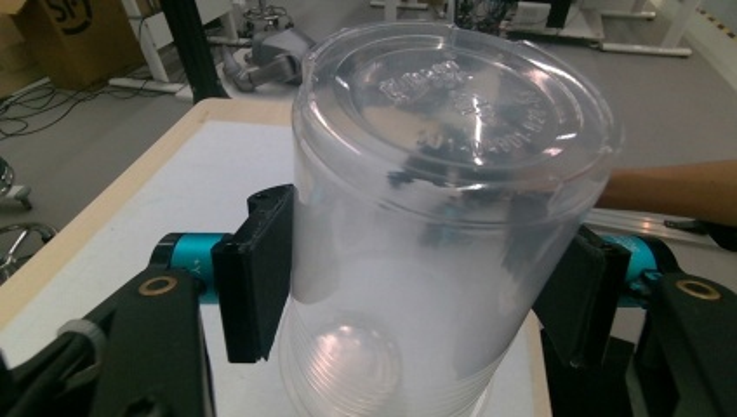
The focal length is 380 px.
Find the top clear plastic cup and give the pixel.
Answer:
[444,200]

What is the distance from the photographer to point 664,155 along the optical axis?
152.2 centimetres

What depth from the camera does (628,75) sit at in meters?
2.122

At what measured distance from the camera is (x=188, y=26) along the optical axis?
1.167 metres

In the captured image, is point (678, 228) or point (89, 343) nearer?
point (89, 343)

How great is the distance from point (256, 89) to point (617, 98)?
184.1cm

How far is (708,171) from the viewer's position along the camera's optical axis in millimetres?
375

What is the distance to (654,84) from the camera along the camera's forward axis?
2.026m

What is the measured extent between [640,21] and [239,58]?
9.275 feet

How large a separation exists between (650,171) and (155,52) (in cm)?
210.7

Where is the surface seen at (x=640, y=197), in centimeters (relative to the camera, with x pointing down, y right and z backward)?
(-1.1, 29.1, -39.7)

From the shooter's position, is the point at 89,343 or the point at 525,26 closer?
the point at 89,343

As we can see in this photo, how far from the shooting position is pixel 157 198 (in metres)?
0.497

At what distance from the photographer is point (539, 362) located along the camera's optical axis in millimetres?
336

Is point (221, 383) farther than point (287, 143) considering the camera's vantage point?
No

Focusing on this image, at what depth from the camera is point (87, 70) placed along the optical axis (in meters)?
1.941

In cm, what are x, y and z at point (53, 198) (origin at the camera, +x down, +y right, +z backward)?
(-3.1, -114.1, -135.6)

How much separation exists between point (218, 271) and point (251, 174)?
1.572 feet
